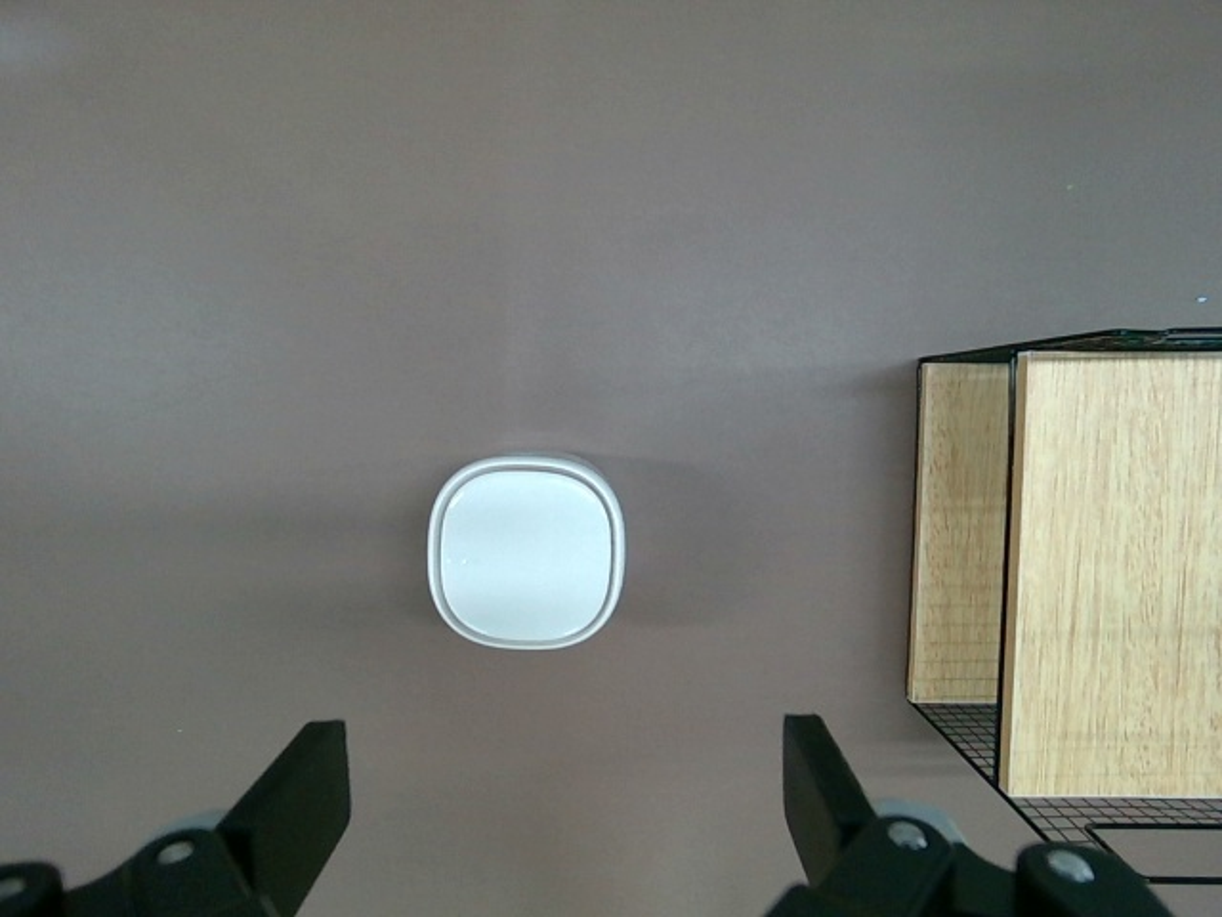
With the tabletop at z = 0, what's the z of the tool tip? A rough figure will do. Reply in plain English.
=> The tool tip's height over the tabletop is 47 cm.
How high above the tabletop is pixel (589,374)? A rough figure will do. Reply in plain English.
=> Measured up from the tabletop, pixel (589,374) is at 0 cm.
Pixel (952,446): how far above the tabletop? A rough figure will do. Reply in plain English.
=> Measured up from the tabletop, pixel (952,446) is at 2 cm.
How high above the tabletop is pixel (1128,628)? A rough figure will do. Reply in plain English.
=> Measured up from the tabletop, pixel (1128,628) is at 16 cm.
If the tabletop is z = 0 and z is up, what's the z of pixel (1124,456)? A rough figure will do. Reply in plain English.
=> Relative to the tabletop, the height of pixel (1124,456) is 16 cm.
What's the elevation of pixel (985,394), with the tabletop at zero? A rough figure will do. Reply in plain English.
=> Pixel (985,394) is 2 cm above the tabletop.
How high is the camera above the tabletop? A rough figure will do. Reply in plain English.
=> The camera is 63 cm above the tabletop.
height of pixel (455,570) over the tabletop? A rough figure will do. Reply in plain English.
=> Measured up from the tabletop, pixel (455,570) is at 14 cm.
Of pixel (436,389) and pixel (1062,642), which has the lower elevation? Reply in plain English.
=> The one that's lower is pixel (436,389).
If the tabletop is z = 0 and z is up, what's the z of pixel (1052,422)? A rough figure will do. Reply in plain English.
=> Pixel (1052,422) is 16 cm above the tabletop.
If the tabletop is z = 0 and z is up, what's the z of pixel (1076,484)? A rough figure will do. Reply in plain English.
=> Pixel (1076,484) is 16 cm above the tabletop.
